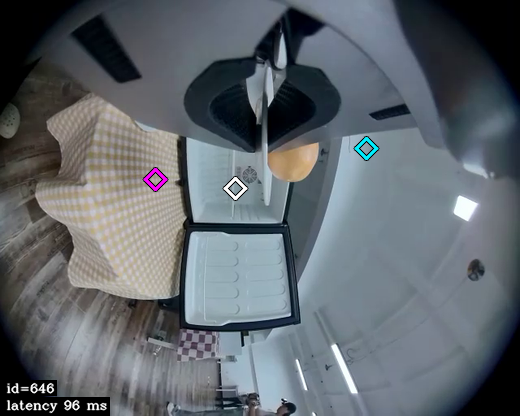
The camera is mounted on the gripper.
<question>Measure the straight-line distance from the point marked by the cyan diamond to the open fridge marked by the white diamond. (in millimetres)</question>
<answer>1925 millimetres</answer>
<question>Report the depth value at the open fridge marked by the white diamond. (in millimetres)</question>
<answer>703 millimetres</answer>
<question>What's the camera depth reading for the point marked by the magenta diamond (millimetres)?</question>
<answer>300 millimetres</answer>
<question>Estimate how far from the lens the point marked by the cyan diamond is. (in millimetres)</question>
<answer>1303 millimetres</answer>
